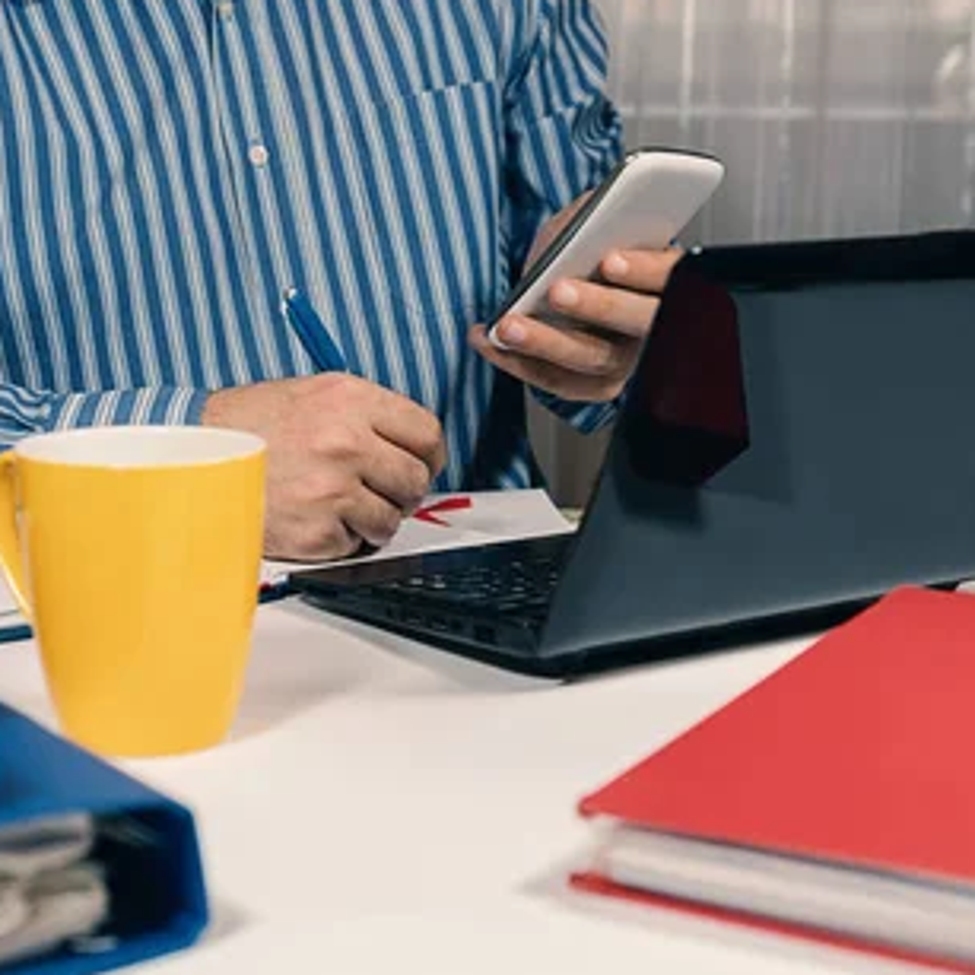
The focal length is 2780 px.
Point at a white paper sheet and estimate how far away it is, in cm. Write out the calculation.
Pixel: (462, 528)
Endpoints: (265, 573), (554, 506)
Apparent span = sqrt((554 - 265)^2 + (573 - 506)^2) = 297 px
Physical span ≈ 14.6 cm
Distance = focal length * physical span / apparent span = 2780 * 14.6 / 297 = 136.7 cm
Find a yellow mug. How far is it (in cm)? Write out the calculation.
Pixel: (134, 576)
Endpoints: (109, 427), (163, 754)
Apparent span = sqrt((163 - 109)^2 + (754 - 427)^2) = 331 px
Physical span ≈ 11.6 cm
Distance = focal length * physical span / apparent span = 2780 * 11.6 / 331 = 97.4 cm
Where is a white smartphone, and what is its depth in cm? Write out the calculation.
Pixel: (620, 220)
Endpoints: (490, 325), (712, 157)
Apparent span = sqrt((712 - 490)^2 + (325 - 157)^2) = 278 px
Physical span ≈ 12.7 cm
Distance = focal length * physical span / apparent span = 2780 * 12.7 / 278 = 127.0 cm
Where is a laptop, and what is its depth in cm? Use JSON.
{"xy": [795, 446], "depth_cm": 106.5}
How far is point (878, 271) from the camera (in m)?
1.043
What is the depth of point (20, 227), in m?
1.581
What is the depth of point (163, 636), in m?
0.968
